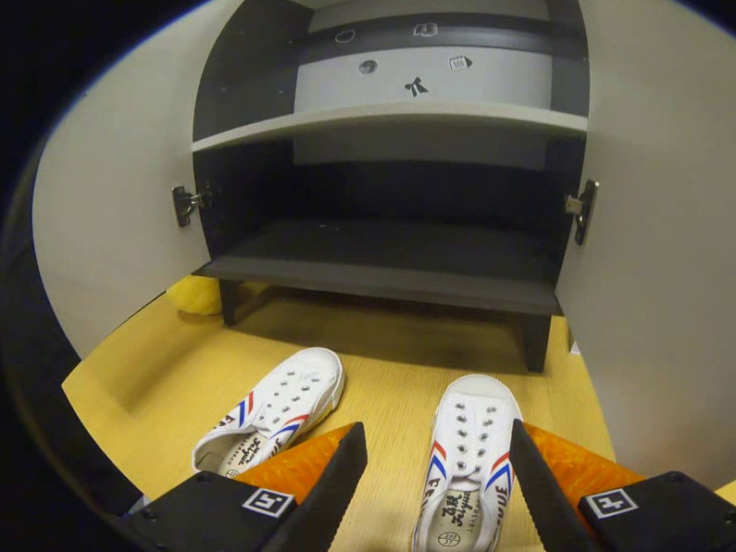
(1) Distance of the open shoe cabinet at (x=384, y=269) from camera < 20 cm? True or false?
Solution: False
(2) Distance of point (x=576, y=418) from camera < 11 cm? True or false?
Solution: False
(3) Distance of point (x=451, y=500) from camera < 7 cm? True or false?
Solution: False
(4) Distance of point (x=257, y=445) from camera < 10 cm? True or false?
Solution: False
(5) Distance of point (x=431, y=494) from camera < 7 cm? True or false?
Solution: False
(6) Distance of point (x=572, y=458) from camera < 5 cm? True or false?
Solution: False
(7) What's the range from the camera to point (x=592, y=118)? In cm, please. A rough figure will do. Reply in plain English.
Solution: Somewhere near 17 cm.
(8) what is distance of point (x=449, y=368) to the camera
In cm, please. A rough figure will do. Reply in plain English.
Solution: Point (x=449, y=368) sits about 33 cm away.
